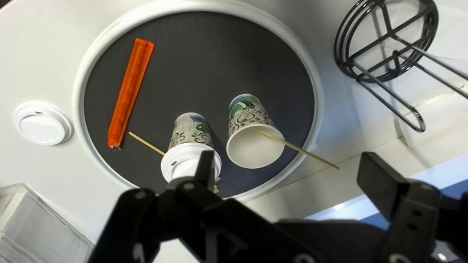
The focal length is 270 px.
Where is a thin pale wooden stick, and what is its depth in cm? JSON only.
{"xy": [135, 136], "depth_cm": 50.2}
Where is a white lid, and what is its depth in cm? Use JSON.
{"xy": [42, 125], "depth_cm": 48.2}
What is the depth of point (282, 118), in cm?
52.7
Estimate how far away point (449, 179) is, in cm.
58.5
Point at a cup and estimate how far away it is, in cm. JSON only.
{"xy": [254, 151], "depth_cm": 42.8}
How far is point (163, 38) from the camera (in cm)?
40.2
